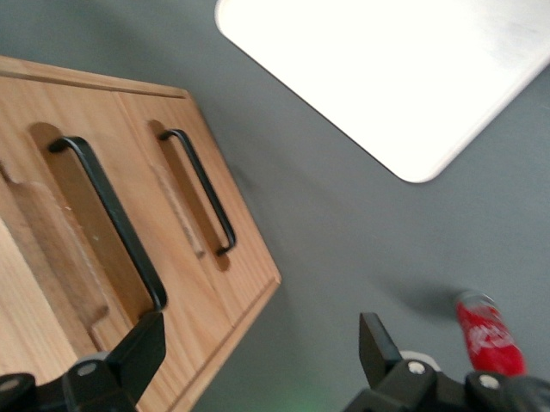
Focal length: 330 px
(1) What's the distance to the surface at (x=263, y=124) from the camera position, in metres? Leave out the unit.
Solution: 0.501
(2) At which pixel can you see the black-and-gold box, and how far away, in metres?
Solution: not in frame
